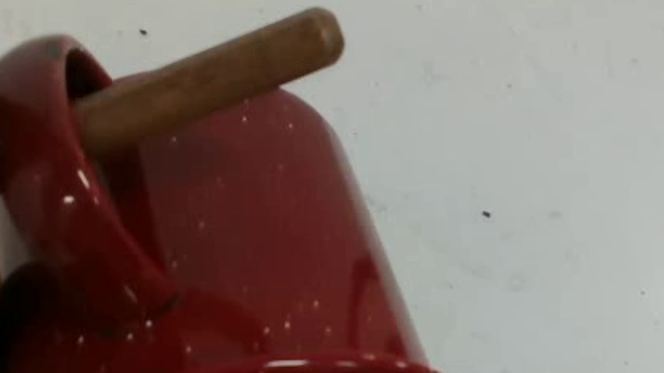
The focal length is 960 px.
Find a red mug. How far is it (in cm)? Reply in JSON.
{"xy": [208, 292], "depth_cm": 16.6}
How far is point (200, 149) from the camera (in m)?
0.189
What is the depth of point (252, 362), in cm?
15.5
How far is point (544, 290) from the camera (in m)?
0.360
